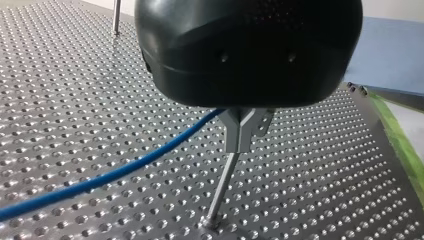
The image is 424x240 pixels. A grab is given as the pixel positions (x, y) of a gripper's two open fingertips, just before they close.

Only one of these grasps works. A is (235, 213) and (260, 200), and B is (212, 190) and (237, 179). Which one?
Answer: B

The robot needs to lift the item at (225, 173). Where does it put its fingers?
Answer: [[220, 172], [233, 194]]

